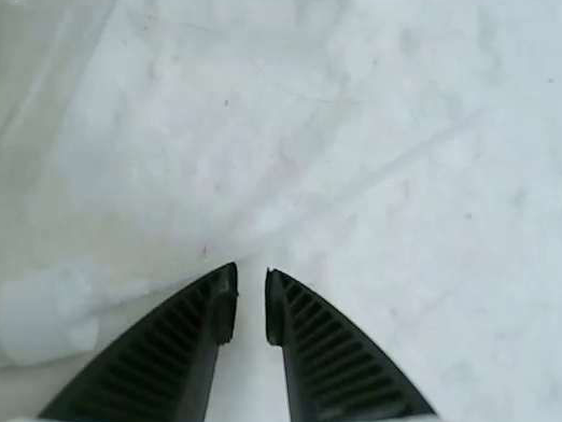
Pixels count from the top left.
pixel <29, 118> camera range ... 14.2cm.
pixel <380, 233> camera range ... 14.5cm.
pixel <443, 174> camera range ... 14.8cm.
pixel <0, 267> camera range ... 13.7cm.
